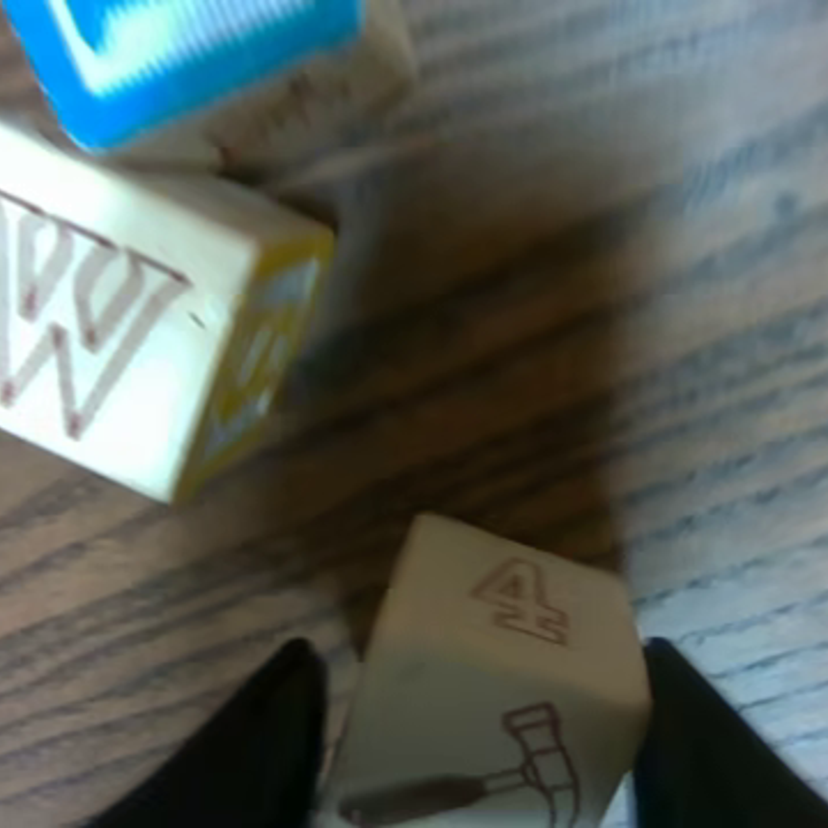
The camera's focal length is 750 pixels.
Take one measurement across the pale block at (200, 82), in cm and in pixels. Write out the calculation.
True span ≈ 3.8 cm
Opposite edges: (42, 82), (410, 82)
Span in pixels = 410 - 42 = 368 px
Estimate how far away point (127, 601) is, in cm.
11.4
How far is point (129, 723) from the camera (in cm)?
12.0
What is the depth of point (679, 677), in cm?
8.1
